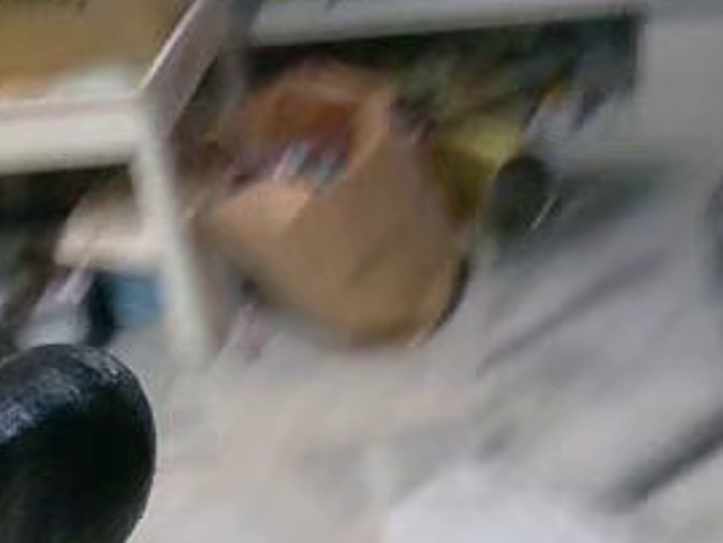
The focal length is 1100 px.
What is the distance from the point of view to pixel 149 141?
1.300m

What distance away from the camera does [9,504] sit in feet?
0.247

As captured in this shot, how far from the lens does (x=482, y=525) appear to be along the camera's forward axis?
113.0 cm

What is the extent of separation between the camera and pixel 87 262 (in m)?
1.474

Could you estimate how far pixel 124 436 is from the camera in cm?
9.6

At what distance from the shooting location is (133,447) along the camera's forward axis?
9.8cm
